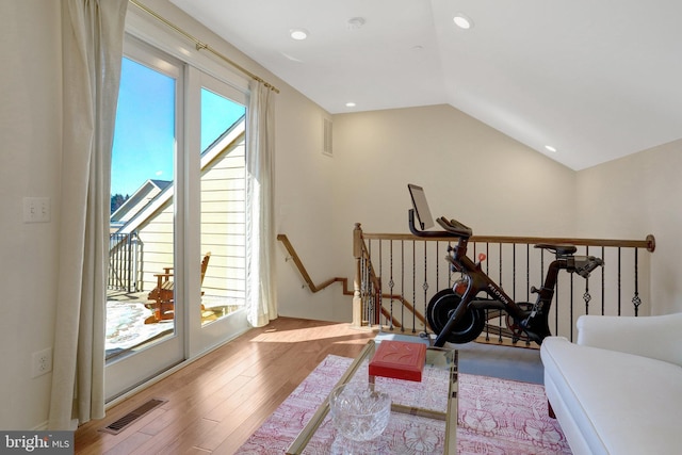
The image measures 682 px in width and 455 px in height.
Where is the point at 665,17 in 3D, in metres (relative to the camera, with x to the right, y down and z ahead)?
(1.39, -0.90, 1.58)

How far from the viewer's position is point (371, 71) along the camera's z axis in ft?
12.5

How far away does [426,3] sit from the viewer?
2.55 meters

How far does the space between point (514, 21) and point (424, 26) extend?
0.81m

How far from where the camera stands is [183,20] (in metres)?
2.71

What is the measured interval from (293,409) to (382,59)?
3.03 m

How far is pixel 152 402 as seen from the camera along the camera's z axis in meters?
2.20

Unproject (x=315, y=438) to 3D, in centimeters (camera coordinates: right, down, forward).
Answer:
(-9, 73, 129)

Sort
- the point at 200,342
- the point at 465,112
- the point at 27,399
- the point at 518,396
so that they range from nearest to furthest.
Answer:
the point at 27,399, the point at 518,396, the point at 200,342, the point at 465,112

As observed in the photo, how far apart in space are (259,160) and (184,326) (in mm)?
1595

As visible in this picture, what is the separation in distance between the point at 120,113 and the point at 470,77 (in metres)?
2.96

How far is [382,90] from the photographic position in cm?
439

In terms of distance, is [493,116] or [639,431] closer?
[639,431]

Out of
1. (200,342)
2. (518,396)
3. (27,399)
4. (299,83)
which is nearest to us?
(27,399)

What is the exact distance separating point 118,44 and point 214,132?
1130mm

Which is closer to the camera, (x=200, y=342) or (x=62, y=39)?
(x=62, y=39)

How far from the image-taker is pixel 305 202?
4.70m

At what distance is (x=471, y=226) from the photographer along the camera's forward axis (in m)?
5.00

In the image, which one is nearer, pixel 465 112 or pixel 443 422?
pixel 443 422

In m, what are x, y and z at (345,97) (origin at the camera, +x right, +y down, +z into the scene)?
(0.06, -1.64, 4.66)

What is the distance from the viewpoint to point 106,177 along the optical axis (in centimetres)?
204

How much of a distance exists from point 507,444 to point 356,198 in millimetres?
4004

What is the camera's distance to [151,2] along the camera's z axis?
2438mm
